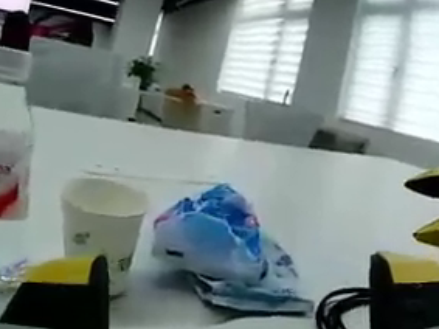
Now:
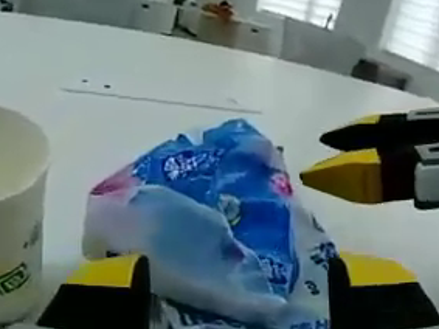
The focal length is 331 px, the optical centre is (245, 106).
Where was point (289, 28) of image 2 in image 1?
[250, 107]
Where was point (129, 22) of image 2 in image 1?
[105, 111]
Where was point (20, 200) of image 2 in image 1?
[142, 217]
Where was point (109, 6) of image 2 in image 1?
[89, 97]
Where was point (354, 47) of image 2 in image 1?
[312, 119]
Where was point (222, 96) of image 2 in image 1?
[202, 174]
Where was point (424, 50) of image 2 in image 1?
[377, 113]
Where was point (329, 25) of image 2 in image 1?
[287, 100]
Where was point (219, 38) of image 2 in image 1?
[184, 121]
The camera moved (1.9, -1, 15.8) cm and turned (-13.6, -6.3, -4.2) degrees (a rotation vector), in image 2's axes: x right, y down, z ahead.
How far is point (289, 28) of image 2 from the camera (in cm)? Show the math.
Match in image 1: (250, 107)
Lens distortion: small
Without the rotation = (250, 107) rotated by (13.6, 6.3, 4.2) degrees = (290, 28)
Shift in x = 290 − 289 = 1 px, too small to triangulate
Estimated depth ≈ 165.2 cm
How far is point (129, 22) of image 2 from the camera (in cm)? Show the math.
Match in image 1: (105, 111)
Lens distortion: too large to triangulate
Estimated depth ≈ 124.3 cm
